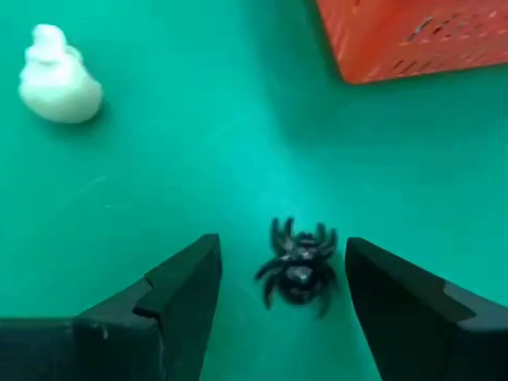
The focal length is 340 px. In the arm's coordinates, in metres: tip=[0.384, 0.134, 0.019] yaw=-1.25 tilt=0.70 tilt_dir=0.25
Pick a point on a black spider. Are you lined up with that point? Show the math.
Black spider: pixel (300, 266)
Going straight down, the gripper lands at: (282, 253)
Offset right in the picture ≈ 0.006 m
Offset up in the picture ≈ -0.004 m
Picture right, in the arm's axes = (cos(yaw), sin(yaw)) = (cos(-1.25), sin(-1.25)) = (0.315, -0.949)
Picture up, in the arm's axes = (-sin(yaw), cos(yaw)) = (0.949, 0.315)
Move = offset right * picture right + offset up * picture up = 0.006 * (0.315, -0.949) + (-0.004) * (0.949, 0.315) = (-0.002, -0.007) m
Goal = tip + move = (0.384, 0.134) + (-0.002, -0.007) = (0.382, 0.127) m
Distance to move = sqrt((-0.002)^2 + (-0.007)^2) = 0.007 m
Lined up (within 0.02 m)? 0.007 < 0.02, so yes
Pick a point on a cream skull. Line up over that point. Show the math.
Cream skull: pixel (60, 78)
Going straight down, the gripper lands at: (282, 253)
Offset right in the picture ≈ -0.071 m
Offset up in the picture ≈ 0.049 m
Picture right, in the arm's axes = (cos(yaw), sin(yaw)) = (cos(-1.25), sin(-1.25)) = (0.315, -0.949)
Picture up, in the arm's axes = (-sin(yaw), cos(yaw)) = (0.949, 0.315)
Move = offset right * picture right + offset up * picture up = -0.071 * (0.315, -0.949) + 0.049 * (0.949, 0.315) = (0.024, 0.083) m
Goal = tip + move = (0.384, 0.134) + (0.024, 0.083) = (0.408, 0.217) m
Distance to move = sqrt(0.024^2 + 0.083^2) = 0.086 m
Already lined up (within 0.02 m)? 0.086 >= 0.02, so no
